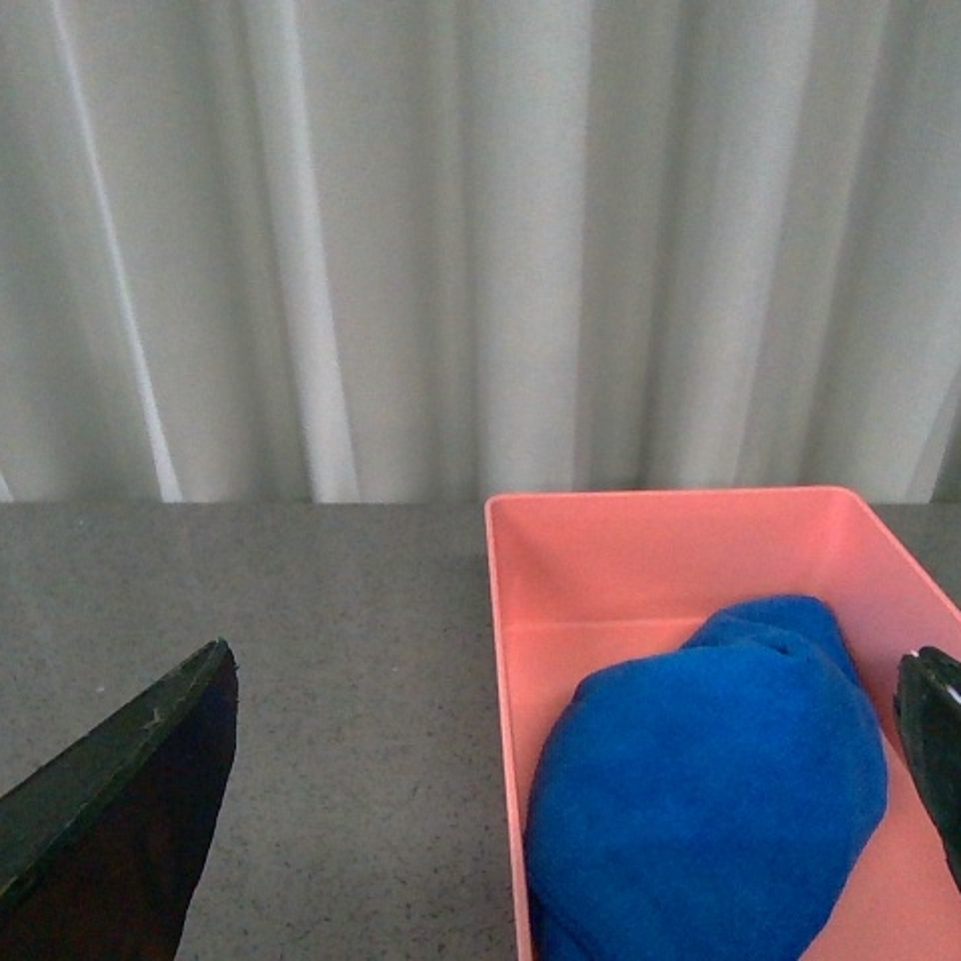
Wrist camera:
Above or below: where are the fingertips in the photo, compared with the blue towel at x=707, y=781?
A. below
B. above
B
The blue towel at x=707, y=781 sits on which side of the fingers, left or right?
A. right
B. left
A
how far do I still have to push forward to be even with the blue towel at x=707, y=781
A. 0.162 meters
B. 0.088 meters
A
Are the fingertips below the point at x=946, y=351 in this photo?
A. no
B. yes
B
